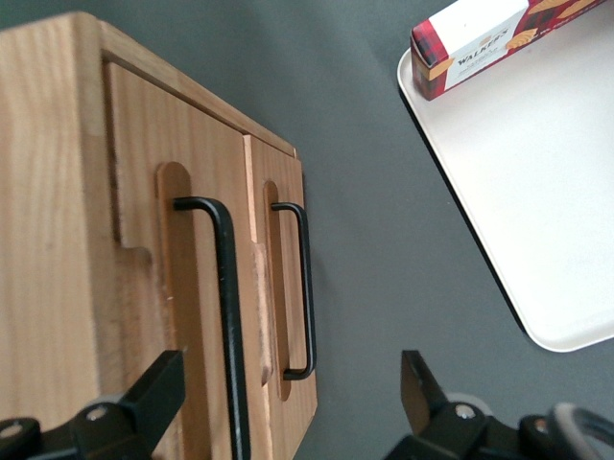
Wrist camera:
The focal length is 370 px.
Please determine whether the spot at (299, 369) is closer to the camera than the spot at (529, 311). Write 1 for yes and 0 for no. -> 1
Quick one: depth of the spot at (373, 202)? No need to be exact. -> 0.46 m.
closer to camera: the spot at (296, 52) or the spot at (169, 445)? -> The spot at (169, 445).
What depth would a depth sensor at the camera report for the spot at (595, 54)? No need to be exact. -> 0.39 m.
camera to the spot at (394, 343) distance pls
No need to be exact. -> 0.46 m.
